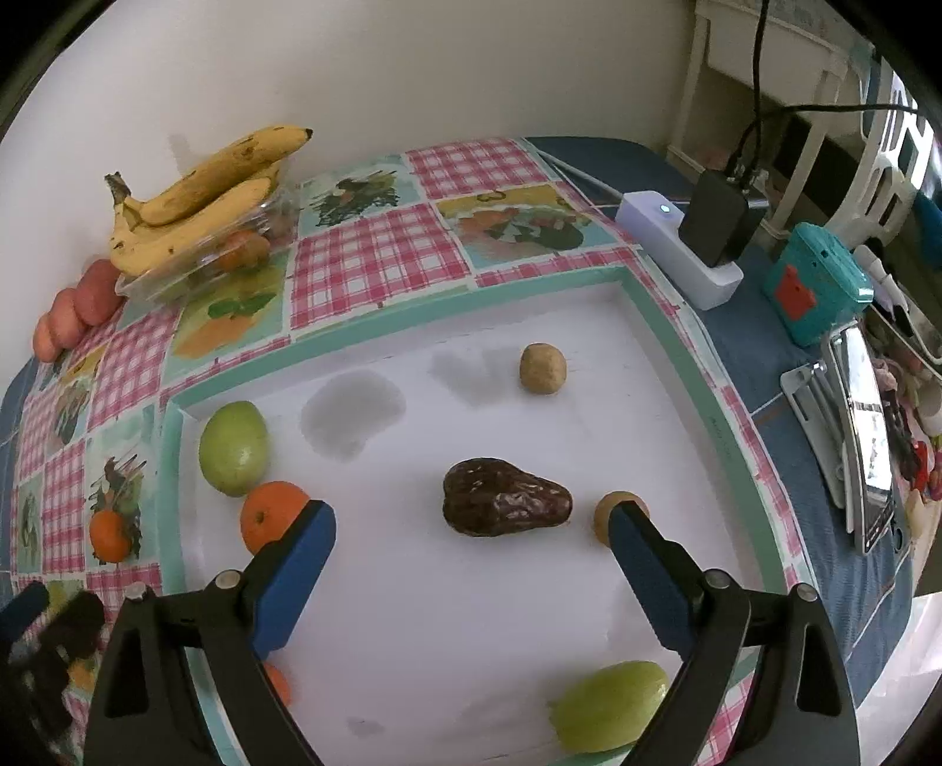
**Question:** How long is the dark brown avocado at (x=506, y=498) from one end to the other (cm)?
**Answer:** I make the dark brown avocado at (x=506, y=498) about 5.4 centimetres.

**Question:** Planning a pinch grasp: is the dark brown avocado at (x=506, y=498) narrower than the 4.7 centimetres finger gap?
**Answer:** yes

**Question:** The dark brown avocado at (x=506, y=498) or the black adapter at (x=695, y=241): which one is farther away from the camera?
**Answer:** That would be the black adapter.

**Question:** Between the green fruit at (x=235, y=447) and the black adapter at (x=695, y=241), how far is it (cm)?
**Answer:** Close to 30.8 centimetres.

